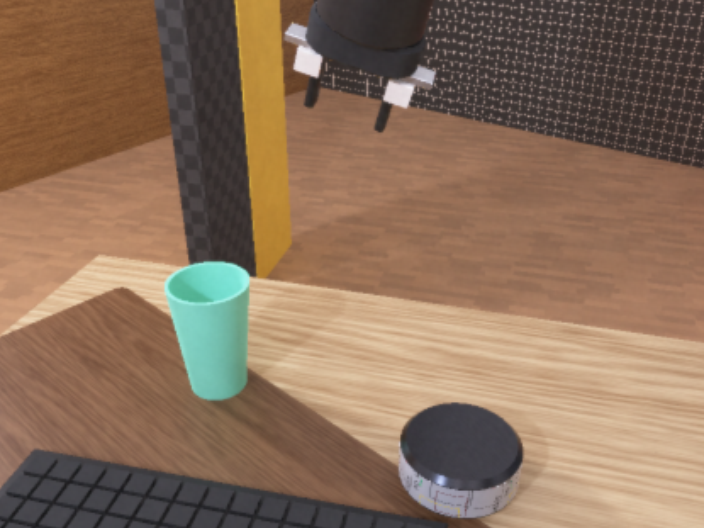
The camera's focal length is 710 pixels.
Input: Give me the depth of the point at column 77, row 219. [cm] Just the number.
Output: 269.2
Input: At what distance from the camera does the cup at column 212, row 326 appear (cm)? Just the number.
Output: 53.5
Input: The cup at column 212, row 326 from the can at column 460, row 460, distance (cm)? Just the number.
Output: 20.7
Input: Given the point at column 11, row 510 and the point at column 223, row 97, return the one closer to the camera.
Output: point at column 11, row 510
